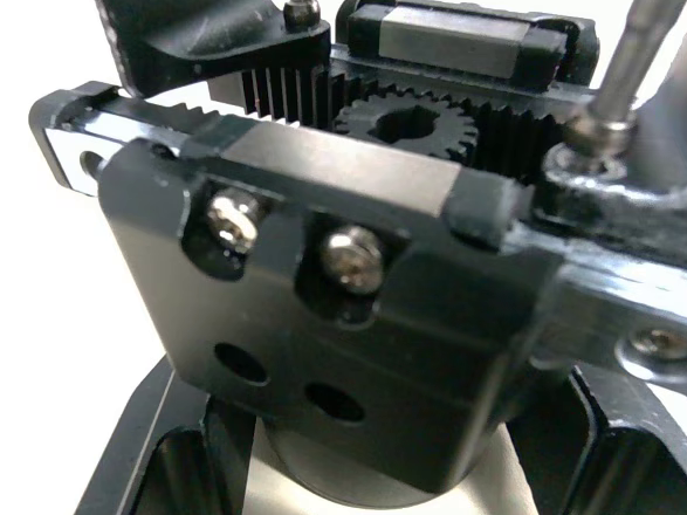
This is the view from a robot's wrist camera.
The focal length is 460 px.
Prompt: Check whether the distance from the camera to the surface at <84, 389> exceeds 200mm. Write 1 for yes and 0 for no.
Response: 0

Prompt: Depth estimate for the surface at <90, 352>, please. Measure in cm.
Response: About 9.8cm from the camera.

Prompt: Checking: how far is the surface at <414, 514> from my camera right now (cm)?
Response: About 7.7cm.

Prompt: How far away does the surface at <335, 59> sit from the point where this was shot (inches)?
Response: The depth is 2.7in.

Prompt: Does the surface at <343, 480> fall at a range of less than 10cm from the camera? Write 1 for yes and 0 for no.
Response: 1

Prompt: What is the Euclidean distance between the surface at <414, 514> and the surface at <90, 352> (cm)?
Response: roughly 7.5cm

